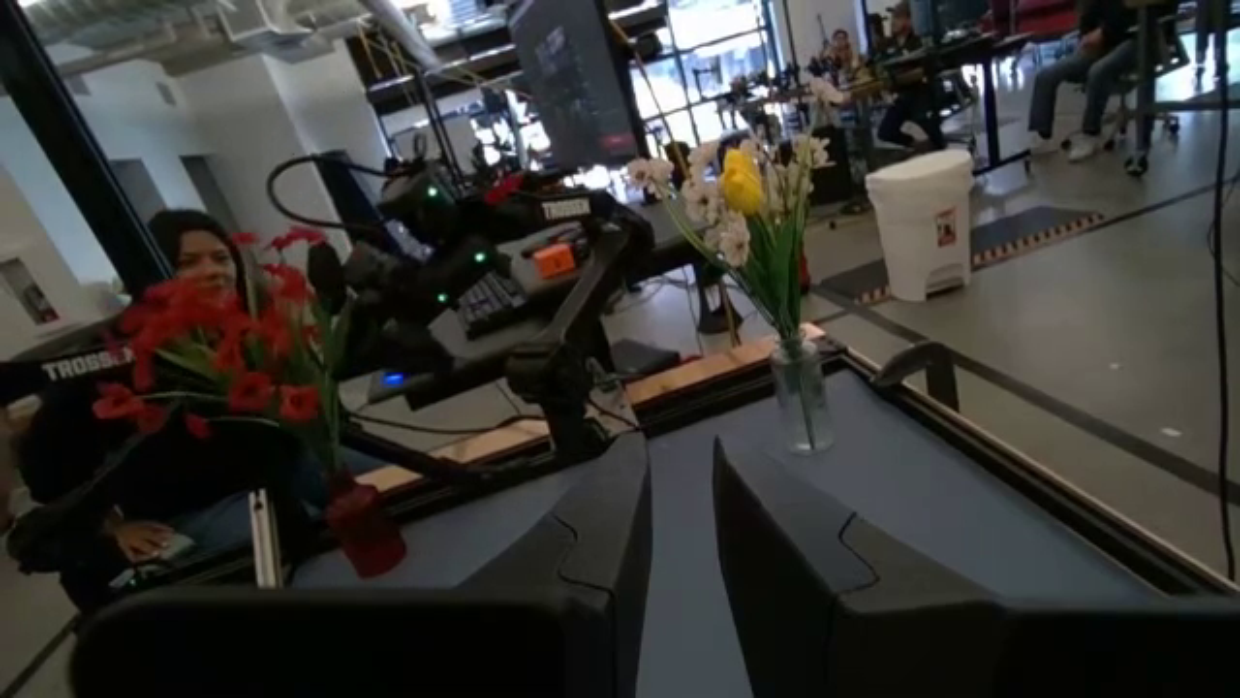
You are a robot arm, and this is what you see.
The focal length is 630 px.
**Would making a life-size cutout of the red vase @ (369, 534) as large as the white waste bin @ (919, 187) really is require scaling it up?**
yes

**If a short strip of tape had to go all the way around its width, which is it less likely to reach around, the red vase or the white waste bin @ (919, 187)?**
the white waste bin

